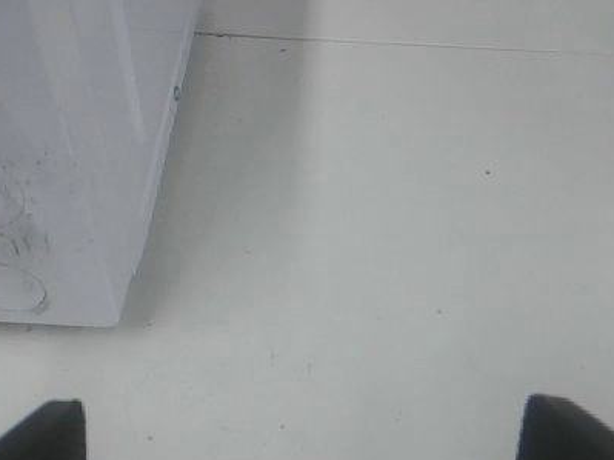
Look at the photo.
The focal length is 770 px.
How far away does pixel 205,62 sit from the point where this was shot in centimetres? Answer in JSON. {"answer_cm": 51.5}
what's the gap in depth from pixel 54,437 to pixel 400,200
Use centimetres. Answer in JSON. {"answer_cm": 33.8}
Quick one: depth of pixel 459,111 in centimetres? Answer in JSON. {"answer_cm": 49.3}
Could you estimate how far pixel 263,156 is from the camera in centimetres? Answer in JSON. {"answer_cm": 45.9}
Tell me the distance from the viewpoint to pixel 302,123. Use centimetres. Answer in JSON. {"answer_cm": 47.9}
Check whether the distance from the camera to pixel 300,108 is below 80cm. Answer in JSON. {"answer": true}
